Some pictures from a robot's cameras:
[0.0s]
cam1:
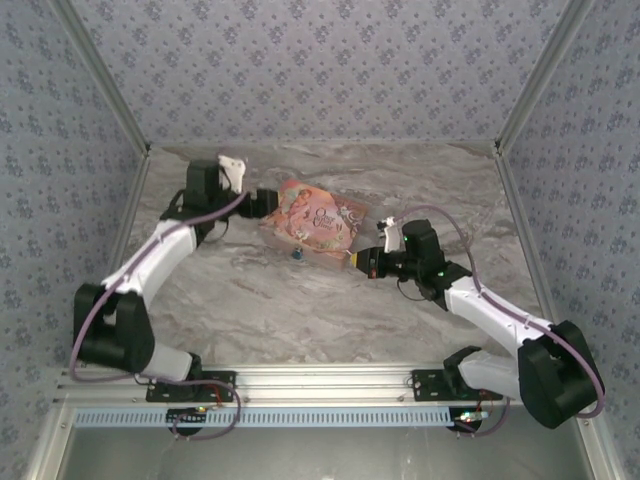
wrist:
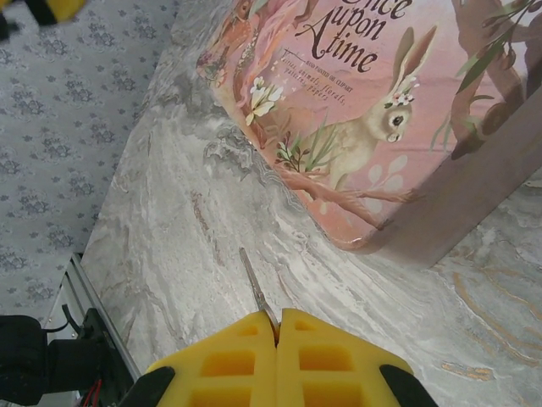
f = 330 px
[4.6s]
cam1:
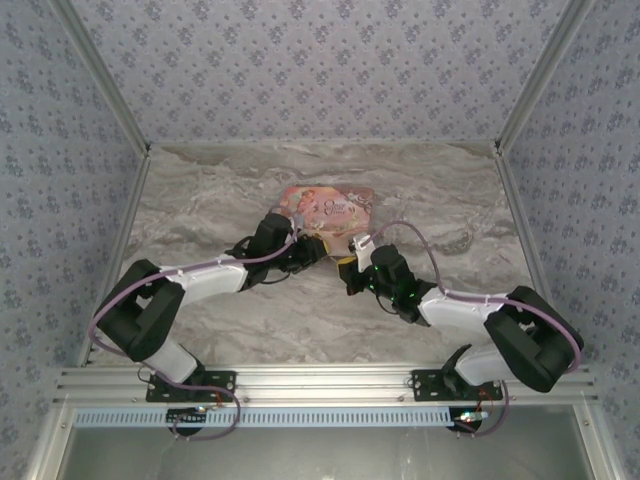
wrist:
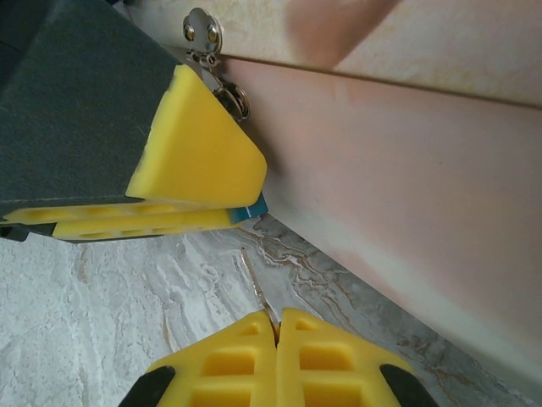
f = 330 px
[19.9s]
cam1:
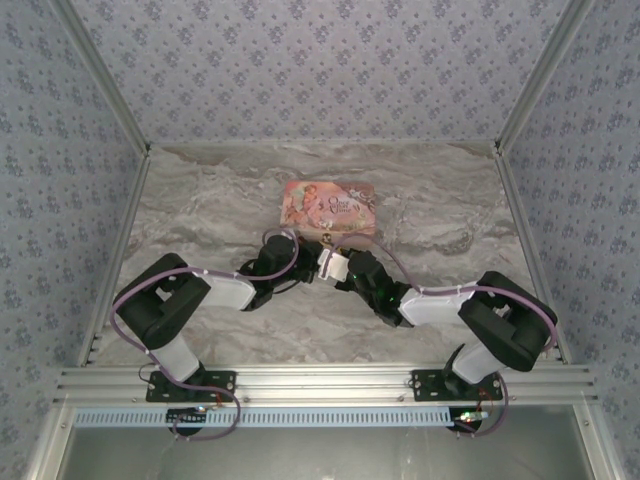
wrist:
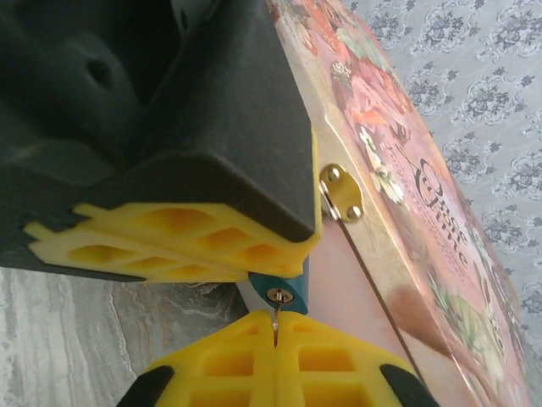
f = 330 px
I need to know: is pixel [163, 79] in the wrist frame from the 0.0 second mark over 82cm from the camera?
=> Nope
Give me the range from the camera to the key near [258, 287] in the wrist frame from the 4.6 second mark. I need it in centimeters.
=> 19.0
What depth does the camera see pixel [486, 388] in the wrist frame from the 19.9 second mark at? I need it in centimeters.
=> 12.2
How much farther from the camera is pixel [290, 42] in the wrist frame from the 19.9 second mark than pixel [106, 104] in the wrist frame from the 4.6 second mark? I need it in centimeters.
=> 6.4
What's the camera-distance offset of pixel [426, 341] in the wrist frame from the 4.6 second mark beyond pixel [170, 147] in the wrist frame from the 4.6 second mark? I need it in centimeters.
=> 8.3
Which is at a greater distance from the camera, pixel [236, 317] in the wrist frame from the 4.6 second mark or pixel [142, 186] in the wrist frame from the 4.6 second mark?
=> pixel [236, 317] in the wrist frame from the 4.6 second mark
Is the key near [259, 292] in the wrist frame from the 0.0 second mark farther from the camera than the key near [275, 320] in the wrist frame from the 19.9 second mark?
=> Yep
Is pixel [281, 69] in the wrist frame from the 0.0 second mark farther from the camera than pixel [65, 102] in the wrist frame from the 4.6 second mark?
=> Yep
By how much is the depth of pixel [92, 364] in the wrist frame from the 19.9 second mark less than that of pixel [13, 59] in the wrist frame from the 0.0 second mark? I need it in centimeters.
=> 42.1
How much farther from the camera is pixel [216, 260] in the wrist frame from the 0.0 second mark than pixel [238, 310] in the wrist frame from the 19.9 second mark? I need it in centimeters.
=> 15.5
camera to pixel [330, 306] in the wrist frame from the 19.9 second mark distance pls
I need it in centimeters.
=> 12.2
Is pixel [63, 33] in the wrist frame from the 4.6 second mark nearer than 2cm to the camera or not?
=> Nope
